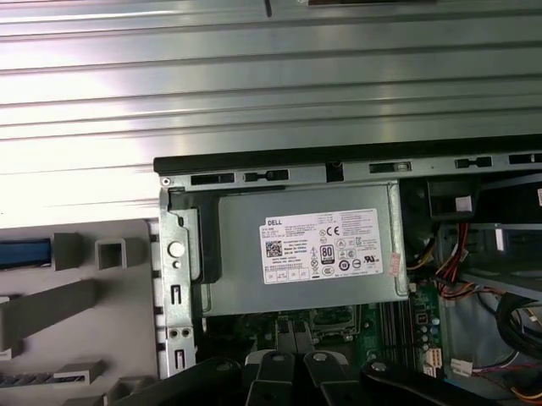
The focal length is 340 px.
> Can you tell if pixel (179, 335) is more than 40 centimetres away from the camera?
No
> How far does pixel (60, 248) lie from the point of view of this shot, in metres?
Approx. 0.332 metres
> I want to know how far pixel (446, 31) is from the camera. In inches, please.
Approx. 15.5 inches
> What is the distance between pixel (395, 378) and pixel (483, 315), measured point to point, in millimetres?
Approx. 345 millimetres
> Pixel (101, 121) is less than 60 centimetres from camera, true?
Yes
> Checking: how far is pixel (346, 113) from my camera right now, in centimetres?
Approx. 38.4 centimetres
